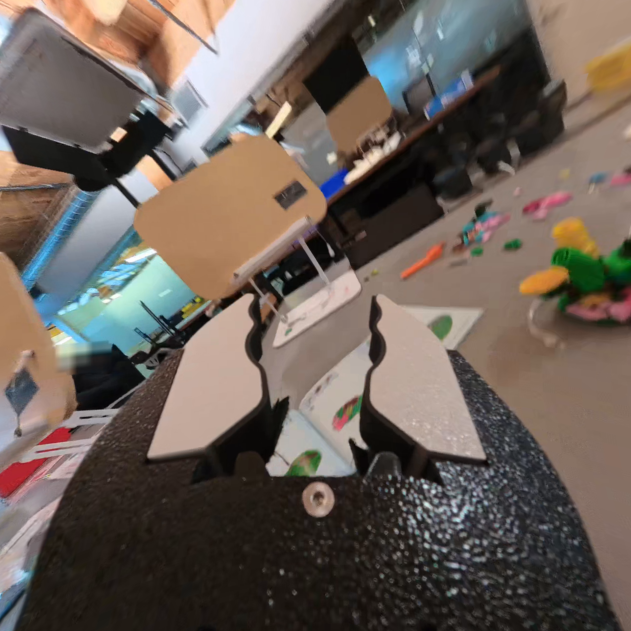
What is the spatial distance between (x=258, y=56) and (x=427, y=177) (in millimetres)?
2979

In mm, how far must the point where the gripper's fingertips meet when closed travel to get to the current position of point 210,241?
443

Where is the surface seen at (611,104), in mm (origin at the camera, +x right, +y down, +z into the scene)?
(525, -374, 469)

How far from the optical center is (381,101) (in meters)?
1.459

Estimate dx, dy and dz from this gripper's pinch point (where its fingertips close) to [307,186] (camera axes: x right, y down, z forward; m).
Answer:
(-0.019, -0.271, 0.431)

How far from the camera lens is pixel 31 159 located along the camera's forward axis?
0.515 meters

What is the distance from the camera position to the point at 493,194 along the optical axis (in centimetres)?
48.0

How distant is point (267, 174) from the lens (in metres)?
0.558

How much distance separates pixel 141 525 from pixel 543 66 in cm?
465.3

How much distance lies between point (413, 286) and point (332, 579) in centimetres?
39.3

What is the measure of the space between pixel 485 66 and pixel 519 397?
14.324 ft

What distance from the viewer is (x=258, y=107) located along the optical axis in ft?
11.616

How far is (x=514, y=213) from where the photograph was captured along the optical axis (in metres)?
0.380

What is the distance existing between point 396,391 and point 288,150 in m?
4.172

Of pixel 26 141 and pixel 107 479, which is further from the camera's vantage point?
pixel 26 141

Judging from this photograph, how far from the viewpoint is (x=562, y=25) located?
2721 millimetres

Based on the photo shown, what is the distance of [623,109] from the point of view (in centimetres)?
42.4

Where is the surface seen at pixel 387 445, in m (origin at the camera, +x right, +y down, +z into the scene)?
(0.019, 0.034, 0.070)

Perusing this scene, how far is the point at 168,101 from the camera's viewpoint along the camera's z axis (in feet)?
11.186

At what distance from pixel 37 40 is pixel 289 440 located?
723 mm

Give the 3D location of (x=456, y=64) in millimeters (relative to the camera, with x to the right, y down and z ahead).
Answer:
(1600, -2841, 2994)

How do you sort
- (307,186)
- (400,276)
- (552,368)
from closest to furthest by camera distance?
(552,368)
(400,276)
(307,186)

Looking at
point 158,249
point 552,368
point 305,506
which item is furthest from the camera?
point 158,249

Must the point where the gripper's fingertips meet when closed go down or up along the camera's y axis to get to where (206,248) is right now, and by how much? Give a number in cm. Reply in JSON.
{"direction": "up", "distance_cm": 12.0}

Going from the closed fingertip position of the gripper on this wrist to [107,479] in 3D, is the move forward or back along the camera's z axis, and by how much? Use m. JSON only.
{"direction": "back", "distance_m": 0.088}

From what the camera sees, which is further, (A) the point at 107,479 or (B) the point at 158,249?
(B) the point at 158,249

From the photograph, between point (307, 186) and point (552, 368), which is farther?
point (307, 186)
